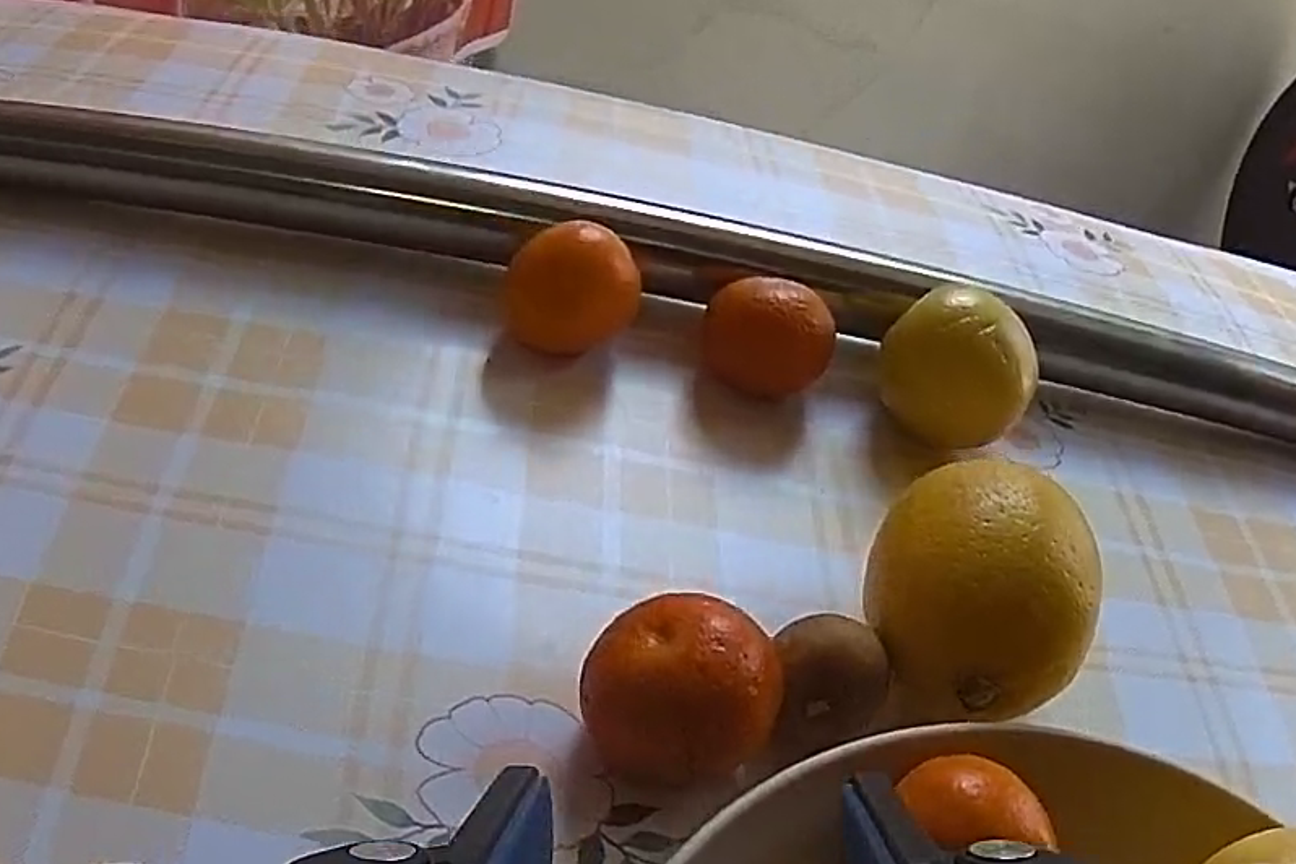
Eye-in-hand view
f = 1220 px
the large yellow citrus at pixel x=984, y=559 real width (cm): 5.2
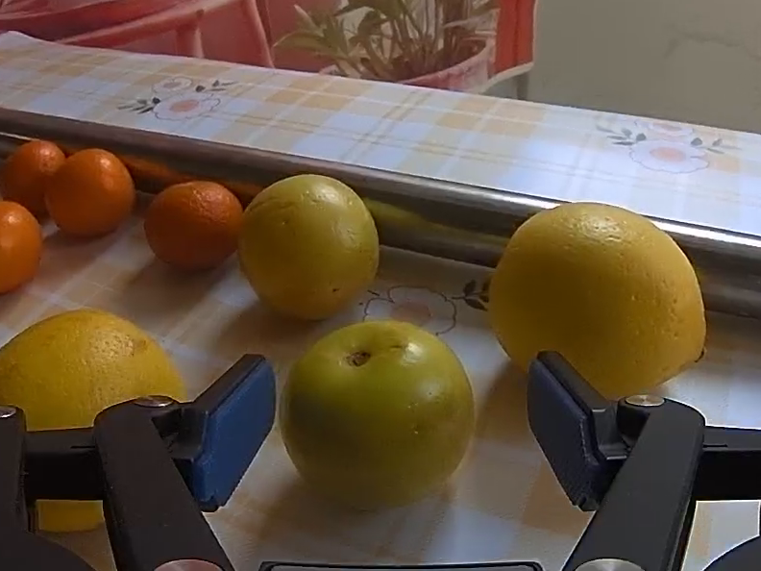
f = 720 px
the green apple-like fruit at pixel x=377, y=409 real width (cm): 4.6
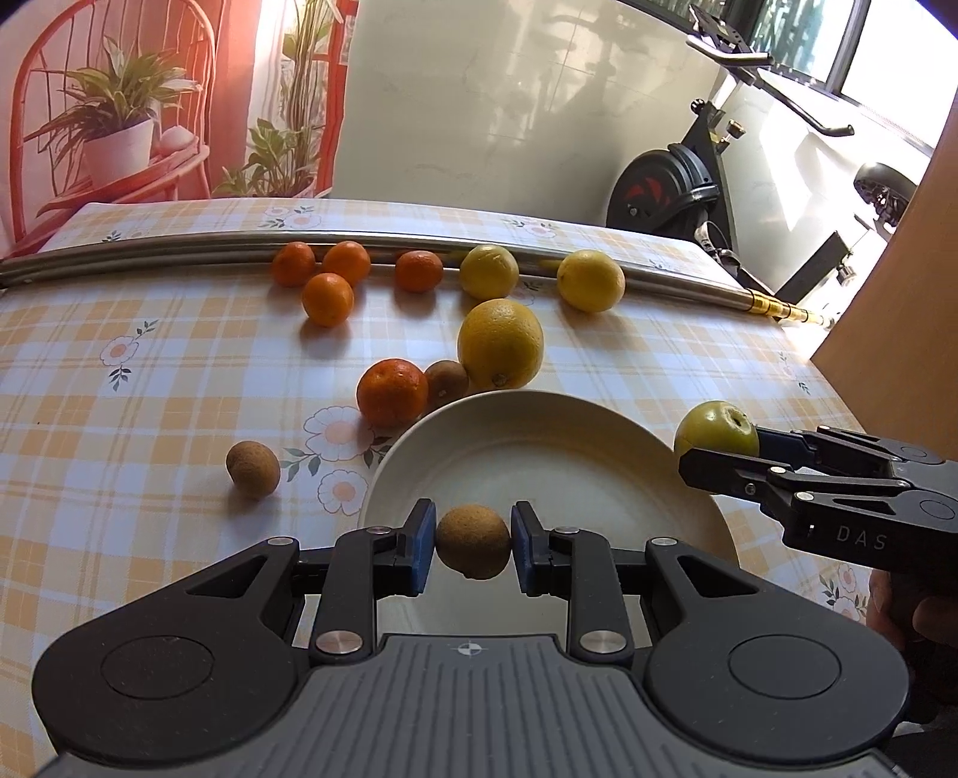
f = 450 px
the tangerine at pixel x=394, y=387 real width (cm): 3.8
